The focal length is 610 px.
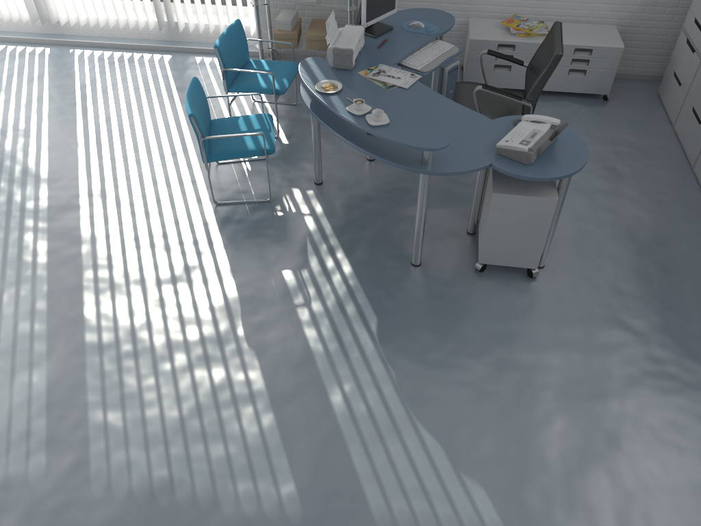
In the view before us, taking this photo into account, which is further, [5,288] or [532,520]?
[5,288]

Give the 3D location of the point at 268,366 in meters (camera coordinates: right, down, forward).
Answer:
(-0.44, 0.55, 3.23)

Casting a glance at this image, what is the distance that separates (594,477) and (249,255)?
229cm

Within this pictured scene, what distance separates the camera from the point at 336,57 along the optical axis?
3956 mm

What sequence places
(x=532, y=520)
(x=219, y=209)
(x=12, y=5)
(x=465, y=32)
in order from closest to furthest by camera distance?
(x=532, y=520)
(x=219, y=209)
(x=465, y=32)
(x=12, y=5)

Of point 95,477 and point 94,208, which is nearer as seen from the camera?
point 95,477

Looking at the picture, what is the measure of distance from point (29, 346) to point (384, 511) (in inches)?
83.1

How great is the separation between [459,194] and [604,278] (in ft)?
3.73

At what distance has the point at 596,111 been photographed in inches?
200

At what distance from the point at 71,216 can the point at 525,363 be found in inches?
121

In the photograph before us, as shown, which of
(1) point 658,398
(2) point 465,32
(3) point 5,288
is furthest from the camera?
(2) point 465,32

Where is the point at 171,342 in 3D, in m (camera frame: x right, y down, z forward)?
(-0.99, 0.44, 3.34)

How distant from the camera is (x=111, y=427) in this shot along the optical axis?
297 cm

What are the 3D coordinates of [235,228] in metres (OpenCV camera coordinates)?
(-0.77, -0.23, 4.03)

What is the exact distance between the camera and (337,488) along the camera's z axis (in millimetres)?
2742

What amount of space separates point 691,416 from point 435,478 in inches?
52.6

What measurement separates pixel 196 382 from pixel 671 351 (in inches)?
100

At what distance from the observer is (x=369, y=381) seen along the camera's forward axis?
124 inches

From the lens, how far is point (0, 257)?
12.6 ft

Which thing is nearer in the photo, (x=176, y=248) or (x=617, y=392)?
(x=617, y=392)

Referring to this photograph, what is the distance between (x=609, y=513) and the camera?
8.73ft

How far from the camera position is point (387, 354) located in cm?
328

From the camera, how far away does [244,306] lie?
3.53 meters
